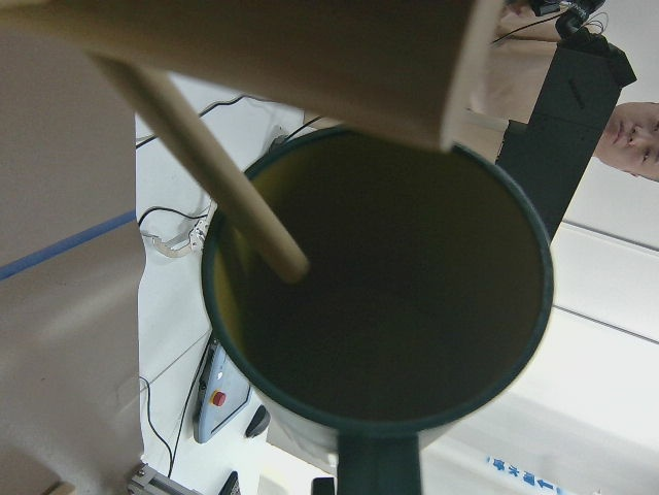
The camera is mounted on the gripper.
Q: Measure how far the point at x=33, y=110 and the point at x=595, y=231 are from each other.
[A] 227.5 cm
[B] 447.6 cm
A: A
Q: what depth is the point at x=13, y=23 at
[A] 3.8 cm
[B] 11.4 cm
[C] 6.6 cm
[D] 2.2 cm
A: C
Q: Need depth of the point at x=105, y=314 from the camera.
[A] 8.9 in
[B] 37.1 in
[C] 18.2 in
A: C
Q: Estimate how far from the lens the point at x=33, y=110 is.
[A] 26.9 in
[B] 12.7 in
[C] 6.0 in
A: B
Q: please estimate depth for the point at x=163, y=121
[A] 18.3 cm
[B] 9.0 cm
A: B
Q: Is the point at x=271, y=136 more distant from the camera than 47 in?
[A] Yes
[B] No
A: B
